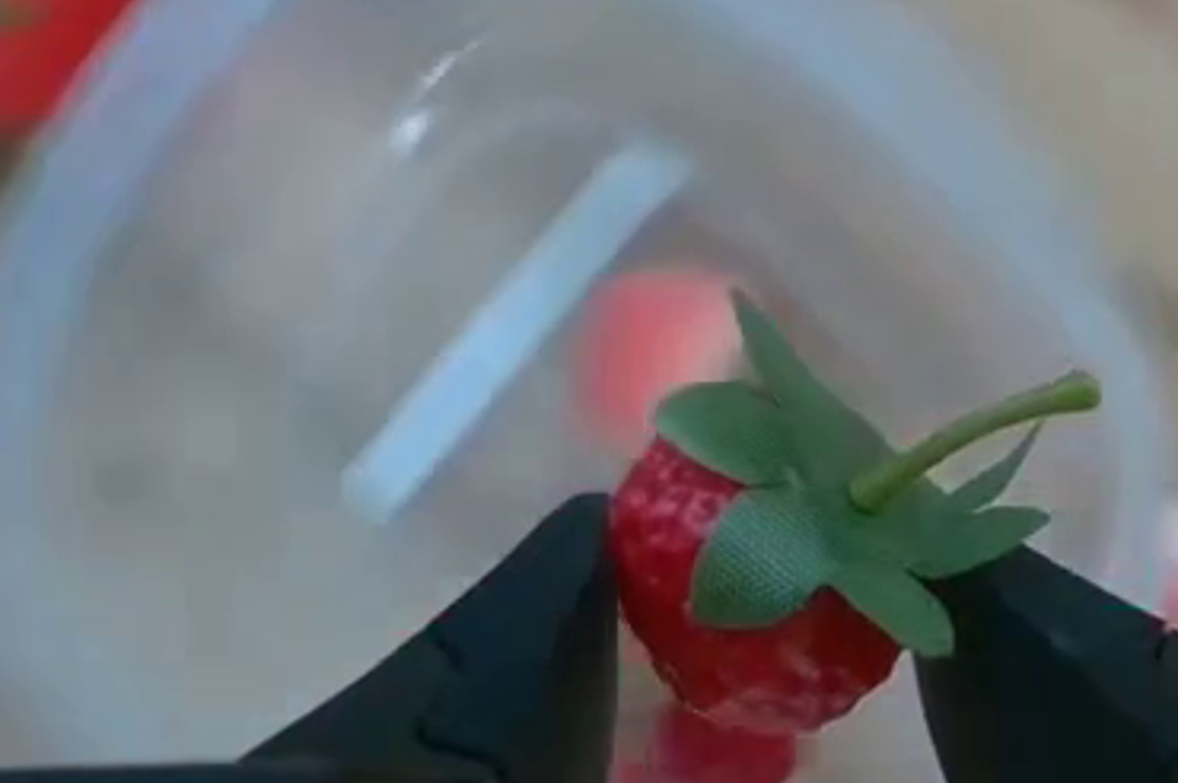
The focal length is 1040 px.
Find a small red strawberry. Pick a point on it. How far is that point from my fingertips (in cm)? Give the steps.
Where the fingertips would meet: pixel (791, 546), depth: about 10.9 cm
Small red strawberry: pixel (791, 529), depth: about 8.5 cm
Forward = object depth - fingertip depth = 8.5 - 10.9 = -2.4 cm
Right of the fingertips: about -0.2 cm
Down from the fingertips: about -0.5 cm
Total distance = sqrt(forward^2 + right^2 + down^2) = sqrt((-2.4)^2 + (-0.2)^2 + (-0.5)^2) = 2.5 cm
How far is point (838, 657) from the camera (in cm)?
8.5
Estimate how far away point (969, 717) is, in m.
0.088
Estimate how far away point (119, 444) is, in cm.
21.6
